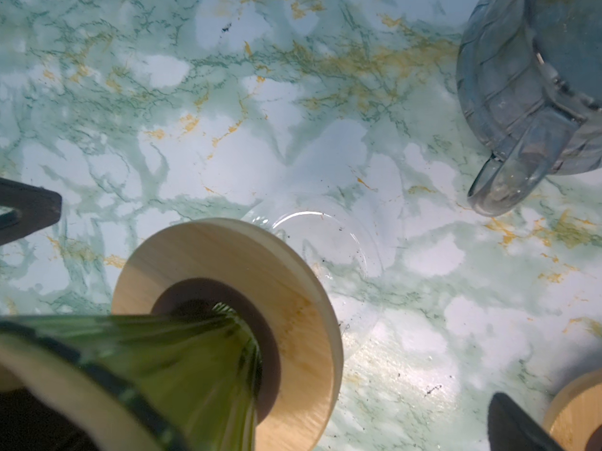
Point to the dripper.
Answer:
[173,362]

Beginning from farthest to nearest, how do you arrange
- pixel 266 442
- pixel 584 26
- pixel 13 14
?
pixel 13 14 → pixel 584 26 → pixel 266 442

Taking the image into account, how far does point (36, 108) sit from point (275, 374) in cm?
34.6

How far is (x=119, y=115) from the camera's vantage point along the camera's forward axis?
29.7cm

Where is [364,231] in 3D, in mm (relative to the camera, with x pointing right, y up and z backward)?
(47, -4, -223)

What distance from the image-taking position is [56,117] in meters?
0.325

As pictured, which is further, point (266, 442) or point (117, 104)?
point (117, 104)

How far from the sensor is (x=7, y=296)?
392 millimetres

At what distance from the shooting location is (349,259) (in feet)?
0.756

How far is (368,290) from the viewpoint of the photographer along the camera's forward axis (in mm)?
228

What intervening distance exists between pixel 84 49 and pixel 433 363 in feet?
1.201

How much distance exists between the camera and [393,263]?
0.218 m

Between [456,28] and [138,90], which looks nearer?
[456,28]

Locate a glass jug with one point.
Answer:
[586, 74]

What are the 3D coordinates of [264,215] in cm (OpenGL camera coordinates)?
(-2.5, 0.7, -25.4)

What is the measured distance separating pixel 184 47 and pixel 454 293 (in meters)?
0.262

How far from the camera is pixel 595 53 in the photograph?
154mm

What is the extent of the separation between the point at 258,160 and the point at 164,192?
9.3 centimetres

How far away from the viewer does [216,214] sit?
0.272 meters
